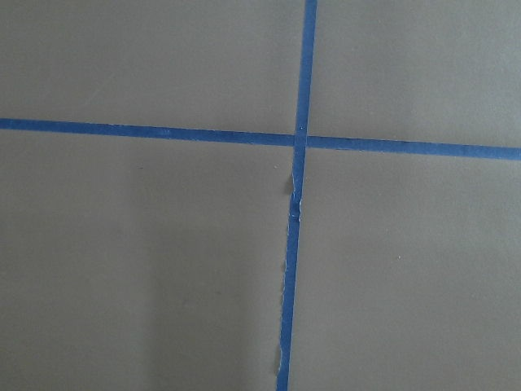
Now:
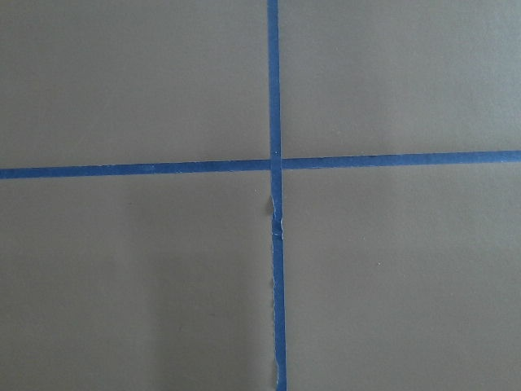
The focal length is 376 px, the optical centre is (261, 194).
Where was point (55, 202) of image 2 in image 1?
[61, 159]
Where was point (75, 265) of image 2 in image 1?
[77, 227]
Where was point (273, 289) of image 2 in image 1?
[284, 273]
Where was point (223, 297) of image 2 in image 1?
[231, 276]
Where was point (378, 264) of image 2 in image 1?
[398, 257]
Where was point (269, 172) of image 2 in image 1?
[292, 148]
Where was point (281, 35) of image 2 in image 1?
[320, 0]
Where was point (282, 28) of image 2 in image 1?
out of view
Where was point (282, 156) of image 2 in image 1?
[308, 133]
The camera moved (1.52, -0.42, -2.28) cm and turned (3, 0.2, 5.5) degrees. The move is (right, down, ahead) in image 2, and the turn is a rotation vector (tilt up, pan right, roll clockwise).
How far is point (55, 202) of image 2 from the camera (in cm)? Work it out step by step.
In image 1: (61, 159)
Lens distortion: small
With the camera's turn undone = (61, 159) rotated by (-3, -0.2, -5.5) degrees = (58, 198)
Disparity in y = 198 − 202 = -4 px, too small to triangulate
Depth ≈ 36.7 cm
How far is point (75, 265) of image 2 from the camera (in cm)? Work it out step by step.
In image 1: (77, 227)
Lens distortion: small
With the camera's turn undone = (77, 227) rotated by (-3, -0.2, -5.5) degrees = (79, 265)
Disparity in x = 79 − 75 = 4 px, too small to triangulate
Depth ≈ 36.4 cm
